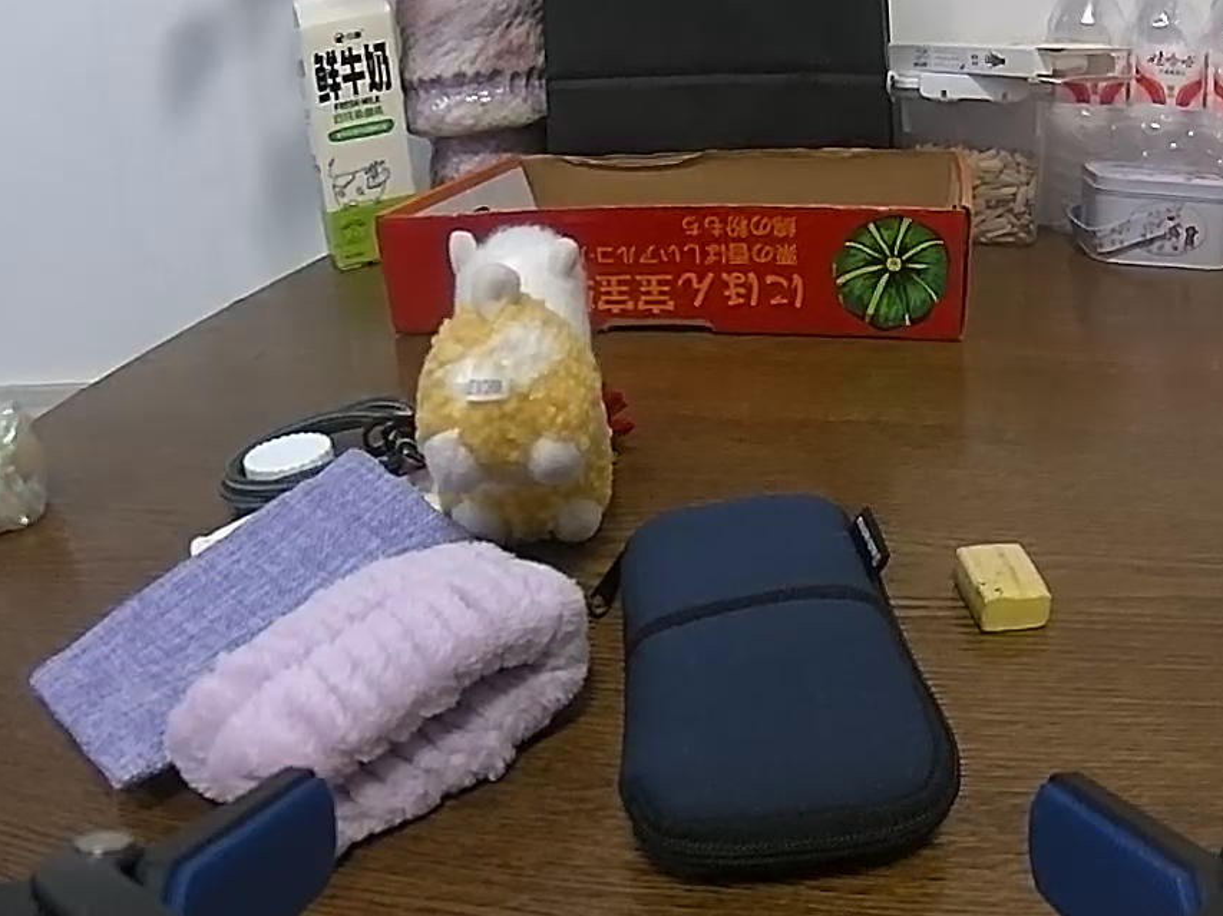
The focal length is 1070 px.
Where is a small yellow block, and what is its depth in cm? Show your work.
Position in the image: (997, 578)
Endpoints: (957, 590), (1046, 585)
Size in the image = √((1046 − 957)² + (590 − 585)²) = 89 px
True size ≈ 2.7 cm
Depth = focal length × true size ÷ size in the image = 1070 × 2.7 ÷ 89 = 32.5 cm
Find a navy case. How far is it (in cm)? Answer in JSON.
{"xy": [790, 738], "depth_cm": 22.4}
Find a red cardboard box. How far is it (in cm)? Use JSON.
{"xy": [750, 241], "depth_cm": 53.0}
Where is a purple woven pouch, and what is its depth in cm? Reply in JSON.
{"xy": [112, 687], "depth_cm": 28.3}
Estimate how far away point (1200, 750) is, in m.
0.246
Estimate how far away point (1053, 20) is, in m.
0.735
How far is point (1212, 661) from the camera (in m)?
0.279
